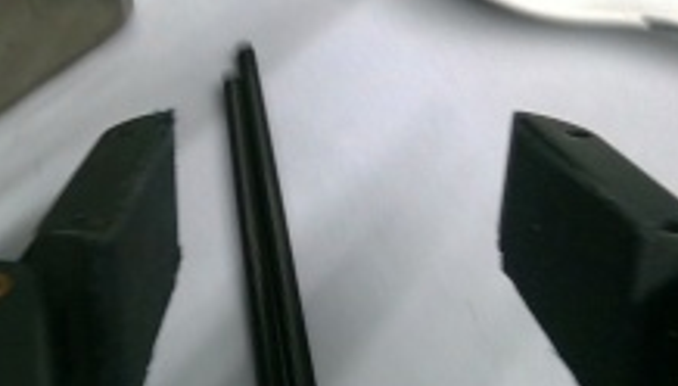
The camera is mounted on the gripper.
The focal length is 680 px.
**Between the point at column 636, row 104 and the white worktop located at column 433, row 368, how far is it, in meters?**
0.088 meters.

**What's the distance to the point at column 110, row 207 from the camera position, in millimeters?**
71 millimeters.

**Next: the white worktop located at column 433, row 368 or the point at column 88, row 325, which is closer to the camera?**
The point at column 88, row 325.

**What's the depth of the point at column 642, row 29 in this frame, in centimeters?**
18.7 centimeters.

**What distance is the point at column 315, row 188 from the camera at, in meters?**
0.150 meters.

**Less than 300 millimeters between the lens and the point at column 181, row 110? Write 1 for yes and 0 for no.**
1

